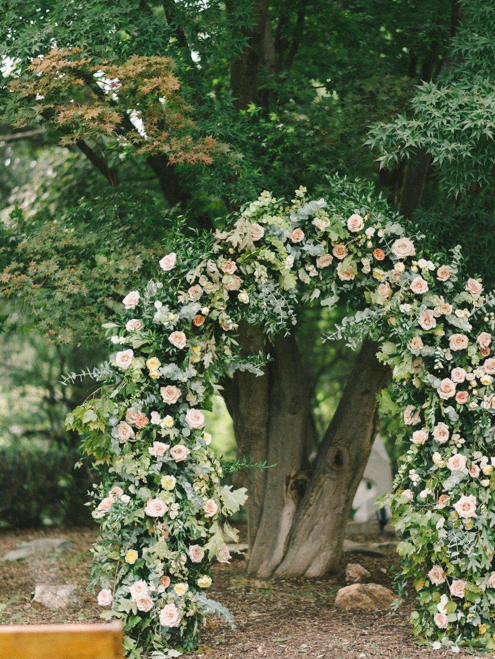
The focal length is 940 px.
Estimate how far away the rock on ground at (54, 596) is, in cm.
739.5
